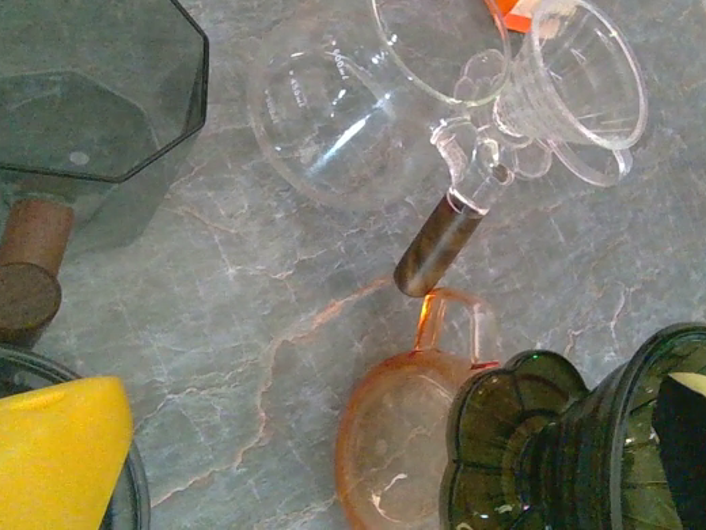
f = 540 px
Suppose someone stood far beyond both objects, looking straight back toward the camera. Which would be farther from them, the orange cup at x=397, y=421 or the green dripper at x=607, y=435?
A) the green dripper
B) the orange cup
A
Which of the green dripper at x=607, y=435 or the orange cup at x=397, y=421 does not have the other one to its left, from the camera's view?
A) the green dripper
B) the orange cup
B
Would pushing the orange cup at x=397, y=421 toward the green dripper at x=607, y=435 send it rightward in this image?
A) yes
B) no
A
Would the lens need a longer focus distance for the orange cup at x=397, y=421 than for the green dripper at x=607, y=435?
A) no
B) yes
B
